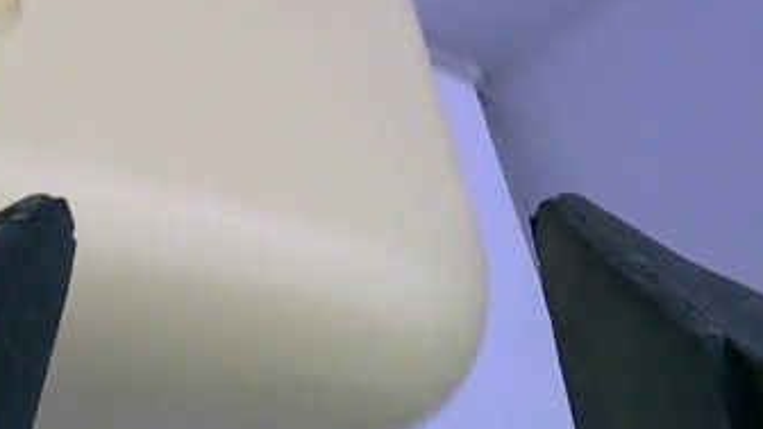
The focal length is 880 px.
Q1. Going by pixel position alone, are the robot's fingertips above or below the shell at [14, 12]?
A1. In the camera image, the robot's fingertips are below the shell at [14, 12].

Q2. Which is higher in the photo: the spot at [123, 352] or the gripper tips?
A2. In the photo, the gripper tips appear higher than the spot at [123, 352].

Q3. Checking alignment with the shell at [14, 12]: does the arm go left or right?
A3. Left, no doubt.

